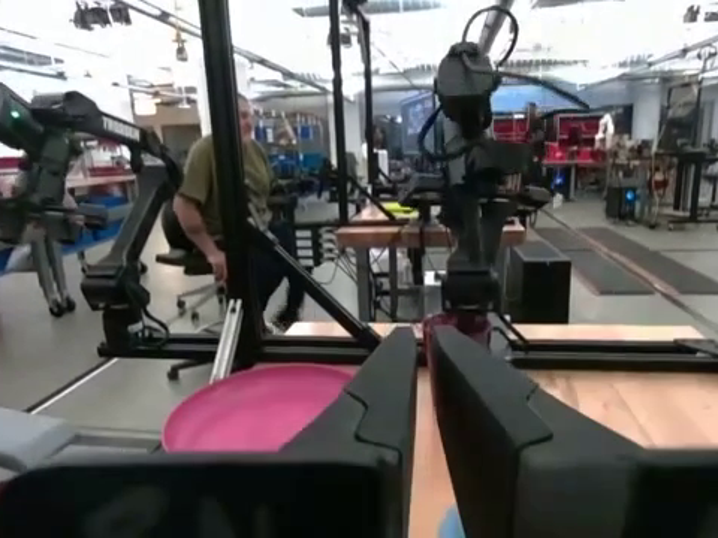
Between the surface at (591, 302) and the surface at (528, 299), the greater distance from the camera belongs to the surface at (591, 302).
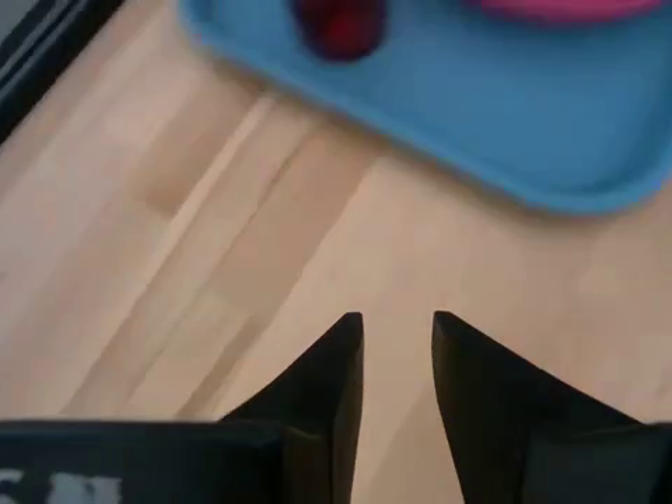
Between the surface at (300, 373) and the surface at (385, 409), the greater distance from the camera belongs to the surface at (385, 409).
